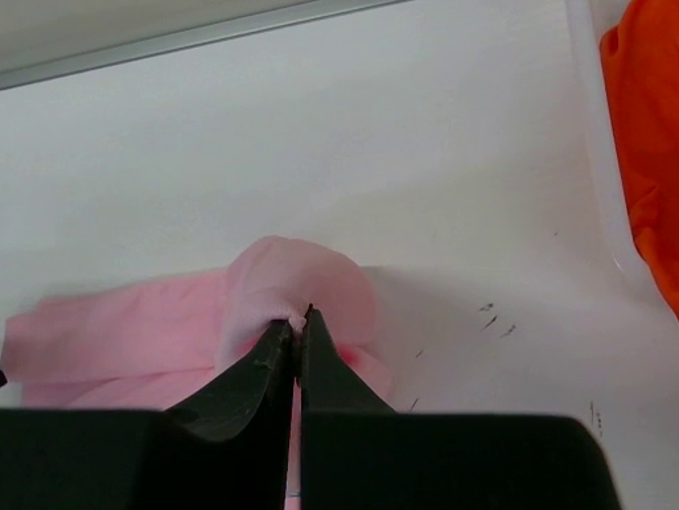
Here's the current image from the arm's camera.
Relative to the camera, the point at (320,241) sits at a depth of 43.2 centimetres.
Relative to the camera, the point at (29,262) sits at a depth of 51.3 centimetres.
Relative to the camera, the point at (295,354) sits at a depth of 11.8 centimetres.
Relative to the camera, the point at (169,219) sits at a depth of 48.0 centimetres.
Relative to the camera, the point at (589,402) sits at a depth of 34.5 centimetres.
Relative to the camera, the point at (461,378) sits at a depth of 37.1 centimetres.
